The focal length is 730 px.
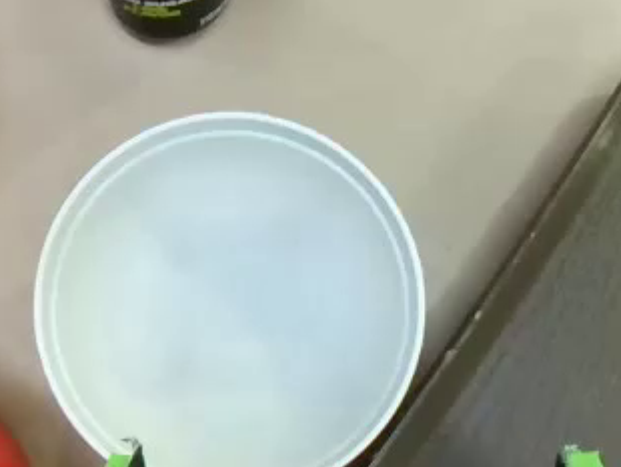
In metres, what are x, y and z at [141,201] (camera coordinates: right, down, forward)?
(-0.055, -0.011, 0.231)

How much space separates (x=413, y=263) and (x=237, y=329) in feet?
0.235

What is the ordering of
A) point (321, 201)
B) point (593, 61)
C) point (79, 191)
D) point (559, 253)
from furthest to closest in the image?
point (593, 61) → point (559, 253) → point (321, 201) → point (79, 191)

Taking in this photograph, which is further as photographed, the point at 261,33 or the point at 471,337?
the point at 261,33

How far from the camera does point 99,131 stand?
10.22 inches

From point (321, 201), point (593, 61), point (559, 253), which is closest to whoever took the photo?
point (321, 201)

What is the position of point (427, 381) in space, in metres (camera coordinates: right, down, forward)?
(0.037, 0.047, 0.225)

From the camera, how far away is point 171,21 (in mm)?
249

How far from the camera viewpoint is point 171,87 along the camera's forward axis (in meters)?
0.265

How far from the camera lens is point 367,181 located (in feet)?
0.696

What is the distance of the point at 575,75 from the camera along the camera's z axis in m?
0.282

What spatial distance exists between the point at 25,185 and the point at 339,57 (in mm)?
127

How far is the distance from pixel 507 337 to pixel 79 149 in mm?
170

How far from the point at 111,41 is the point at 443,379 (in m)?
0.175

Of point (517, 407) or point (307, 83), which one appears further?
point (307, 83)

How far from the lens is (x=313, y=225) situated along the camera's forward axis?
248 millimetres

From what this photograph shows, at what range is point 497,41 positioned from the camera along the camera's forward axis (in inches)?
11.07

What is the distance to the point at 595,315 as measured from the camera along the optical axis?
25.8 cm

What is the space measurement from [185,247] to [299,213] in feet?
0.137

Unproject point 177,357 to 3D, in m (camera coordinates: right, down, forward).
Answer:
(-0.046, 0.042, 0.245)

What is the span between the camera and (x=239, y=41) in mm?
271

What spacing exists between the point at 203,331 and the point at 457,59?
143 millimetres

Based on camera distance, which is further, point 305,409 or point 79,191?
point 305,409
